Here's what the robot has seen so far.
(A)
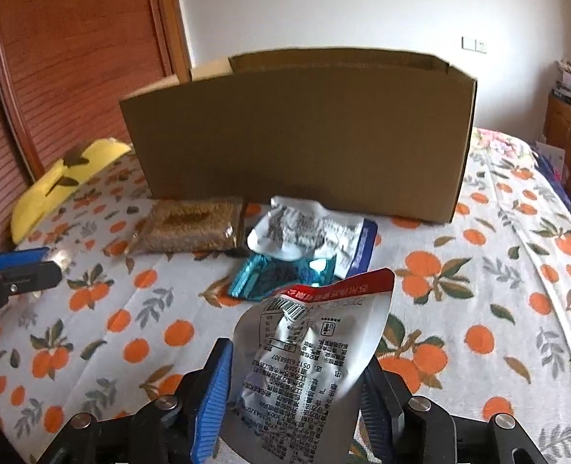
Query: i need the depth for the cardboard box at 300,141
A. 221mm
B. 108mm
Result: A
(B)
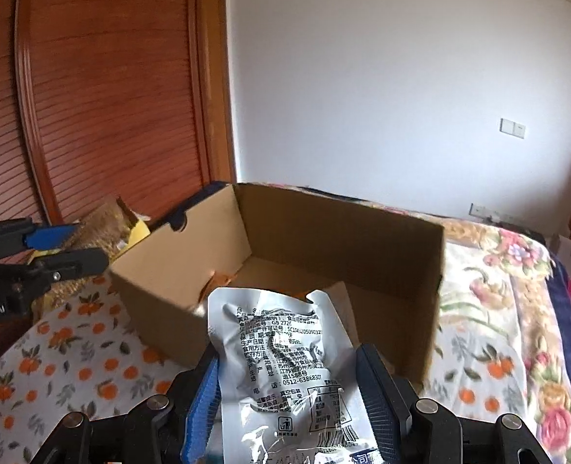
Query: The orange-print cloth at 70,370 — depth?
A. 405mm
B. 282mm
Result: B
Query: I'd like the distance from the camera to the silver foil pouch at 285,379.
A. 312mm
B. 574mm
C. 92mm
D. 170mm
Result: C
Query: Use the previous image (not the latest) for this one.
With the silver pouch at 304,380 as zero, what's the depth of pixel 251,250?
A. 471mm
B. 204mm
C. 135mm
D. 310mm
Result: C
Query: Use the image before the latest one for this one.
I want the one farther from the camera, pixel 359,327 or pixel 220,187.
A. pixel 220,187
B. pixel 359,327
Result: A
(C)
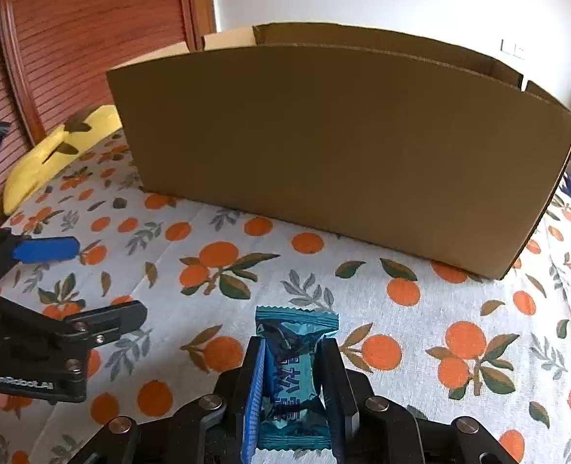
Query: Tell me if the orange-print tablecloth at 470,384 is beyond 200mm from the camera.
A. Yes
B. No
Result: B
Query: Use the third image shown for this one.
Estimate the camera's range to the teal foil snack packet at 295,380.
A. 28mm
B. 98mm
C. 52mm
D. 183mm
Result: B
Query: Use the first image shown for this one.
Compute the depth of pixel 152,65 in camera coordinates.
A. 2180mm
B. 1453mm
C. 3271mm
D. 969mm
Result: D
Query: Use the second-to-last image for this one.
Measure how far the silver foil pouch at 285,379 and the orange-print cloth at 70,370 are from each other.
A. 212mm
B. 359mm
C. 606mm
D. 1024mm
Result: B
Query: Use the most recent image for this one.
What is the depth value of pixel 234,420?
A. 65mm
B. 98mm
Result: A
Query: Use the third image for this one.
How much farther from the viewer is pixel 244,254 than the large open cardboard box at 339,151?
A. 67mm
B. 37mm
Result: B
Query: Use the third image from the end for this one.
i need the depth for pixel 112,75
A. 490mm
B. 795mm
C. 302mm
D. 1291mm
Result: B
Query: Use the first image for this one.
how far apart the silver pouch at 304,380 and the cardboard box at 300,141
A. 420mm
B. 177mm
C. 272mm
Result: B
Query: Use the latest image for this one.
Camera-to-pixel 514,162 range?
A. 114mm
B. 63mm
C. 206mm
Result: A
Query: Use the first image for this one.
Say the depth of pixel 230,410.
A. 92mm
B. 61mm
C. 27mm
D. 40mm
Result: A
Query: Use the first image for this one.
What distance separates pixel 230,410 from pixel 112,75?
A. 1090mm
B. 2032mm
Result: A
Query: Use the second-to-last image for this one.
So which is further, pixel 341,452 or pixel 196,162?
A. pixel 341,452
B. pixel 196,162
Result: B
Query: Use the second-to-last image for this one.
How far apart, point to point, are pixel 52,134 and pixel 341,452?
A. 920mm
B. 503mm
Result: A
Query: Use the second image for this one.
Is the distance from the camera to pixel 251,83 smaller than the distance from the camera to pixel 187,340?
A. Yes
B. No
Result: B
